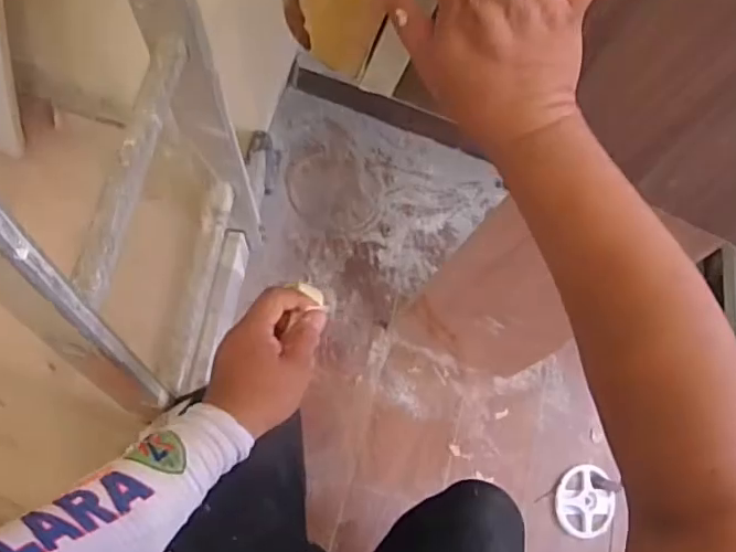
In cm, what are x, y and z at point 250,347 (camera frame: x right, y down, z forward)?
(-9.1, 5.6, 52.5)

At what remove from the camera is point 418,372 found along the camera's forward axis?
104.0 cm

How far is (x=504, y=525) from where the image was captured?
0.68m

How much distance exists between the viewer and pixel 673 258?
1.068ft

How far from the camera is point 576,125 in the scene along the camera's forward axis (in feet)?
1.20

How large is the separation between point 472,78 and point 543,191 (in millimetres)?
72

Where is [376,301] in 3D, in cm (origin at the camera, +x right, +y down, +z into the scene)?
(1.4, 4.0, 106.9)

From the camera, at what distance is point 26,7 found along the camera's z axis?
33.44 inches

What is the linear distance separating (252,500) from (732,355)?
0.40 metres

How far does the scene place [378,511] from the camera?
923 mm

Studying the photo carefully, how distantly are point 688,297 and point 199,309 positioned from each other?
1.978ft

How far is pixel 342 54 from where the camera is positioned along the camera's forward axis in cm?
47.0

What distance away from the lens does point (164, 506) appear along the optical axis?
0.45 meters

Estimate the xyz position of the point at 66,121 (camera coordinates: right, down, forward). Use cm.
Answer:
(-49.3, -25.6, 101.7)

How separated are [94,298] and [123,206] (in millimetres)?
90

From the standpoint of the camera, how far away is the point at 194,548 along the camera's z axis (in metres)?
0.50
